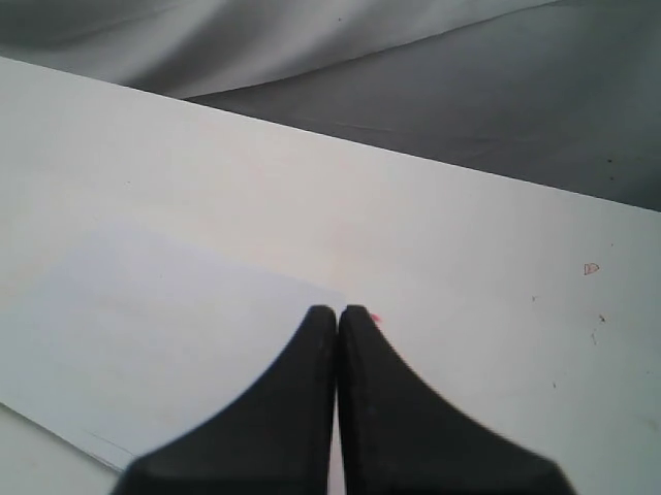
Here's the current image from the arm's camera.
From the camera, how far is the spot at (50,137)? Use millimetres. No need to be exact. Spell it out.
seven hundred sixty-one millimetres
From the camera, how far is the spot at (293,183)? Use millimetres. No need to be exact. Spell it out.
six hundred seventy-six millimetres
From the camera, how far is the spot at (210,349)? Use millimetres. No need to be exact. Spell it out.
four hundred seventy-five millimetres
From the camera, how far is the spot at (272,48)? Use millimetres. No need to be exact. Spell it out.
one thousand thirty-seven millimetres
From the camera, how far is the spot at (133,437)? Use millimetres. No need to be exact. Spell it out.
four hundred twelve millimetres
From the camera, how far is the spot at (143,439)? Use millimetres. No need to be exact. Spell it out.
four hundred ten millimetres
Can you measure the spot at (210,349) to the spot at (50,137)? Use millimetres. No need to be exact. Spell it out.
four hundred eighty-three millimetres
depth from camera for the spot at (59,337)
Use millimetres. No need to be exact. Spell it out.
four hundred eighty-four millimetres
